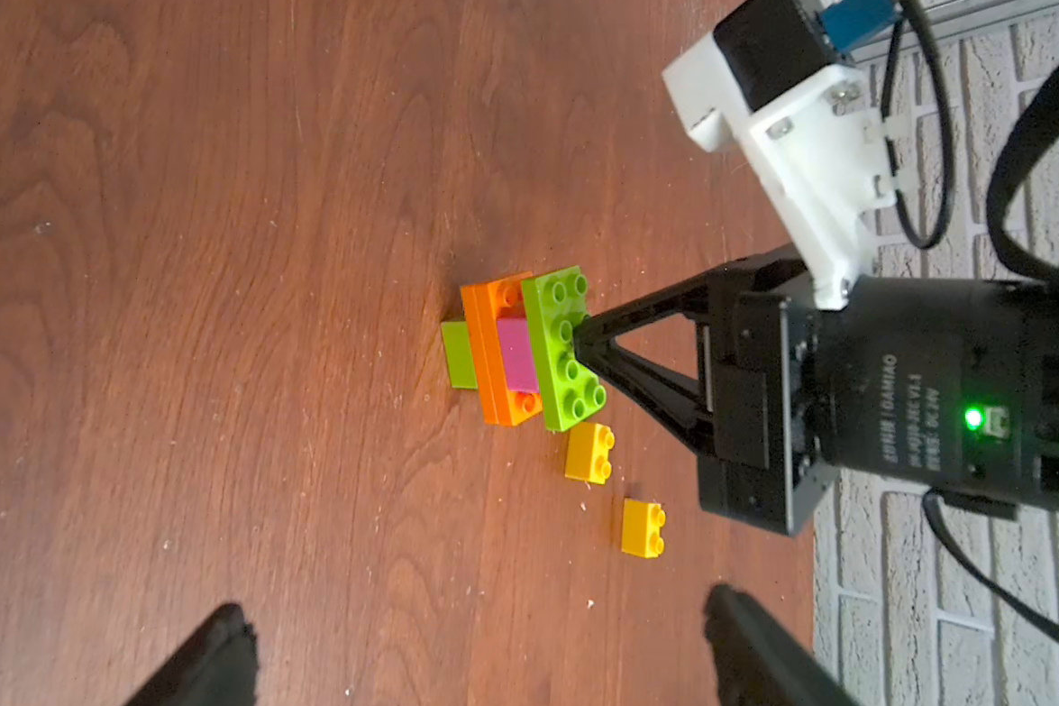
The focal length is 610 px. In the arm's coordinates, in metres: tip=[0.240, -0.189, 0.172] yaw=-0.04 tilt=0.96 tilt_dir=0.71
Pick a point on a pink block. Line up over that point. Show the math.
Pink block: at (512, 329)
Spot straight below the gripper: (144, 475)
Error right in the image ≈ 0.137 m
Error up in the image ≈ 0.049 m
Image right, in the arm's axes = (cos(yaw), sin(yaw)) = (cos(-0.04), sin(-0.04)) = (0.999, -0.040)
Image up, in the arm's axes = (-sin(yaw), cos(yaw)) = (0.040, 0.999)
Move = error right × image right + error up × image up = 0.137 × (0.999, -0.040) + 0.049 × (0.040, 0.999) = (0.139, 0.043) m
New position = tip + move = (0.240, -0.189) + (0.139, 0.043) = (0.379, -0.146) m
Distance to move = √(0.139² + 0.043²) = 0.145 m
Lined up to begin with (within 0.02 m)? 0.145 ≥ 0.02, so no
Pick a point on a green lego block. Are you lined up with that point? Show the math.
Green lego block: at (553, 295)
Spot straight below the gripper: (144, 475)
Error right in the image ≈ 0.145 m
Error up in the image ≈ 0.063 m
Image right, in the arm's axes = (cos(yaw), sin(yaw)) = (cos(-0.04), sin(-0.04)) = (0.999, -0.040)
Image up, in the arm's axes = (-sin(yaw), cos(yaw)) = (0.040, 0.999)
Move = error right × image right + error up × image up = 0.145 × (0.999, -0.040) + 0.063 × (0.040, 0.999) = (0.147, 0.057) m
New position = tip + move = (0.240, -0.189) + (0.147, 0.057) = (0.387, -0.132) m
Distance to move = √(0.147² + 0.057²) = 0.158 m
Lined up (within 0.02 m)? 0.158 ≥ 0.02, so no
